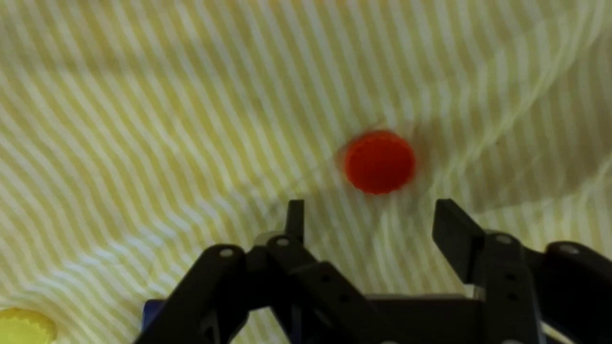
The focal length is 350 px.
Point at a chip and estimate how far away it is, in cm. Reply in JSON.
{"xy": [379, 163], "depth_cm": 15.8}
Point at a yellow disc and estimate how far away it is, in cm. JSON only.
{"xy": [23, 327], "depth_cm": 18.4}
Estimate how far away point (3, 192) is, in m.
0.165
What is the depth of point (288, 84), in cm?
15.1
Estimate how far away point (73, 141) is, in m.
0.160
